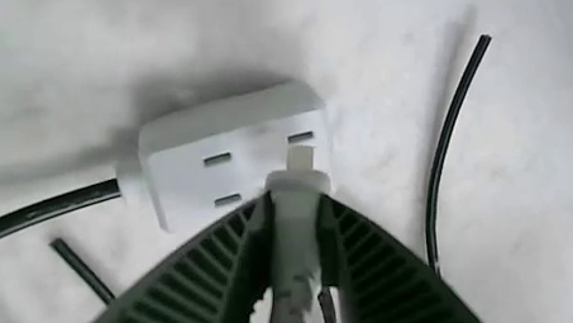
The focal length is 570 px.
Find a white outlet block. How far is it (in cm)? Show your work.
Position in the image: (206, 158)
Edge pixels: (124, 198), (324, 115)
Size in pixels = √((324 − 124)² + (198 − 115)²) = 217 px
Physical size ≈ 6.3 cm
Depth = focal length × physical size ÷ size in pixels = 570 × 6.3 ÷ 217 = 16.5 cm
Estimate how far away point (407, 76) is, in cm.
17.8
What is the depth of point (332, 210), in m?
0.122
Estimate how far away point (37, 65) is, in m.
0.148
